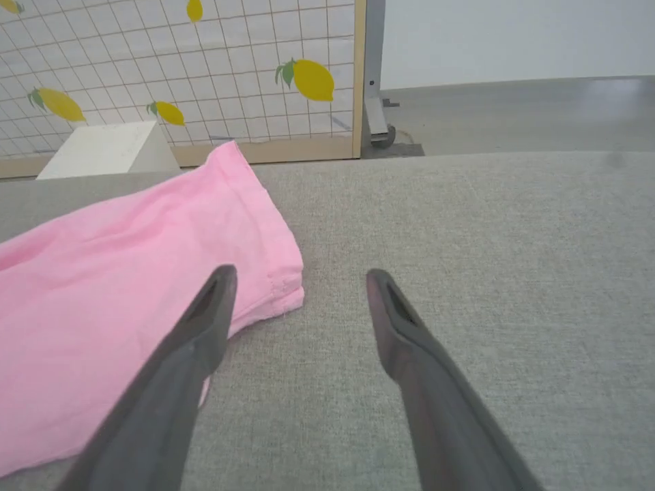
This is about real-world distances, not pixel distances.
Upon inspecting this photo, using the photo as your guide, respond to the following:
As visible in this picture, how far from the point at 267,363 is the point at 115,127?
821 mm

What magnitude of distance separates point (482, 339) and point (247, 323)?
11.8 centimetres

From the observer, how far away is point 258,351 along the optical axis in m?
0.173

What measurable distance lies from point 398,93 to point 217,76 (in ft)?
1.539

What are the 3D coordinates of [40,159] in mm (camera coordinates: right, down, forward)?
(-782, -237, 829)

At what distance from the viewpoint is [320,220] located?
236 millimetres

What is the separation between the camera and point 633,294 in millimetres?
194

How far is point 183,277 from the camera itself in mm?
195

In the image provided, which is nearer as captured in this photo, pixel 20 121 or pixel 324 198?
pixel 324 198

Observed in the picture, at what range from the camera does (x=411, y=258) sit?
0.212 m

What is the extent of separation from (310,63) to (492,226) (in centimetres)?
56.6

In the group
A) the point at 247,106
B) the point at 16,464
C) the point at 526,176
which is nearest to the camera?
the point at 16,464

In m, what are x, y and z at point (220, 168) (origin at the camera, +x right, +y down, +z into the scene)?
(-0.082, -0.059, 0.255)

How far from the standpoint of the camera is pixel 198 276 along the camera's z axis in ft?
0.643

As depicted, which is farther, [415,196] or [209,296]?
[415,196]

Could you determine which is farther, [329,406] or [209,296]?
[329,406]

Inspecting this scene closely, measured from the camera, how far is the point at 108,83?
2.218ft

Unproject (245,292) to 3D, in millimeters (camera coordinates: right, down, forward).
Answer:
(-43, 26, 178)

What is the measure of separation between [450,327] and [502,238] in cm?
7.6

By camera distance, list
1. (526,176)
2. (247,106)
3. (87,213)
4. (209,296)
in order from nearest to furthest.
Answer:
(209,296) → (87,213) → (526,176) → (247,106)

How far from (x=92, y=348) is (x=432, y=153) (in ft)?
2.752

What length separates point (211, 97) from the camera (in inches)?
27.89

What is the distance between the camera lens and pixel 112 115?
2.414 feet
